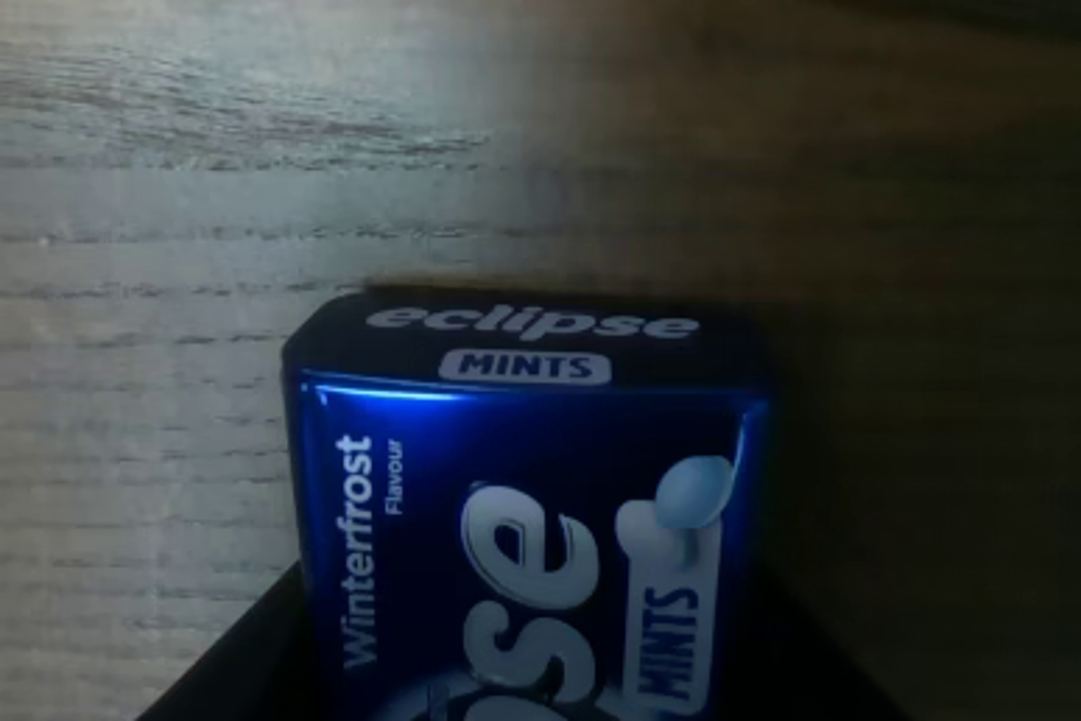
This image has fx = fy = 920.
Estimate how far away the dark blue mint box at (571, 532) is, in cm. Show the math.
Real span ≈ 3.5 cm
Endpoints: (303, 532), (749, 532)
Apparent span = 749 - 303 = 446 px
Depth = focal length × real span / apparent span = 920 × 3.5 / 446 = 7.2 cm
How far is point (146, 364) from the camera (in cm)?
9.4
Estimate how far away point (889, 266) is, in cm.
8.9
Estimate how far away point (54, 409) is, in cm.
9.6
